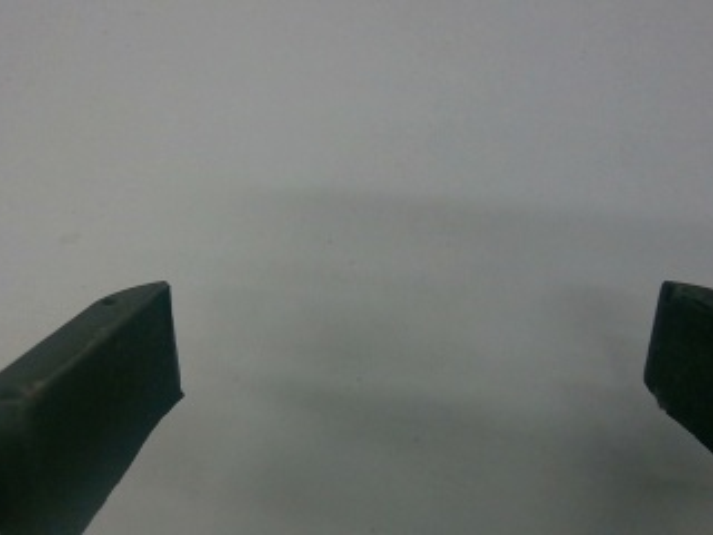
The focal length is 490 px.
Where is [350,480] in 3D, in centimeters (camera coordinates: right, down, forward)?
(-0.1, 4.9, 11.0)

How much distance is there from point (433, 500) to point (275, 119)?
124 millimetres

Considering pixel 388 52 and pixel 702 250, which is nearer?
pixel 702 250

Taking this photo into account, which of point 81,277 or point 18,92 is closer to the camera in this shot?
point 81,277

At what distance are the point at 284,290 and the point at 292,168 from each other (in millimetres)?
42

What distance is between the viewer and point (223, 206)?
5.86 inches

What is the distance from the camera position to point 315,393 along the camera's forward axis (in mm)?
120

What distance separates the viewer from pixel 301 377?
122 millimetres

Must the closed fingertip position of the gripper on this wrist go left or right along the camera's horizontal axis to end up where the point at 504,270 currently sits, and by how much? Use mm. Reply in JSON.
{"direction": "right", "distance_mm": 29}

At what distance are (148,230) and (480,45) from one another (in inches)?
4.93

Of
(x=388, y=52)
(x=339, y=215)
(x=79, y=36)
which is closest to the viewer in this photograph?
(x=339, y=215)

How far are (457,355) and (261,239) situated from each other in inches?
2.54

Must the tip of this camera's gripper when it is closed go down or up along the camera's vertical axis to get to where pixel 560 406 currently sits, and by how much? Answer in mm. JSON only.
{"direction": "down", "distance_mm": 24}

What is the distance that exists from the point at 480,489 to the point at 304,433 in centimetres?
4.2

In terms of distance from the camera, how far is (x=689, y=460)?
10.3 cm

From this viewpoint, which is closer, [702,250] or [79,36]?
[702,250]

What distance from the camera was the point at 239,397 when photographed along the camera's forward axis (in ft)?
0.400

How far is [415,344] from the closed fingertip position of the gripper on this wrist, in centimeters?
1.5

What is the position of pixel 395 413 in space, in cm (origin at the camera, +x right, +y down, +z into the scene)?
(0.9, 3.5, 11.5)

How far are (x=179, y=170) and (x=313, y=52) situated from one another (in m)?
0.064

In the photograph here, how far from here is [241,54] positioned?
0.584ft

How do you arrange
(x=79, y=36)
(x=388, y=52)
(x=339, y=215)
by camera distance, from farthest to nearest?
1. (x=79, y=36)
2. (x=388, y=52)
3. (x=339, y=215)

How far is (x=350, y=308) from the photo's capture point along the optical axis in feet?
0.422

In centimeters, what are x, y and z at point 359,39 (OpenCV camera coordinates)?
(0.1, -8.2, 17.4)

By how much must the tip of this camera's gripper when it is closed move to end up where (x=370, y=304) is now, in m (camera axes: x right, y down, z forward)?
(-0.007, 0.001, 0.016)

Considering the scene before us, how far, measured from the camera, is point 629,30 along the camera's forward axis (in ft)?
0.522

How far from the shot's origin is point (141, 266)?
0.143m
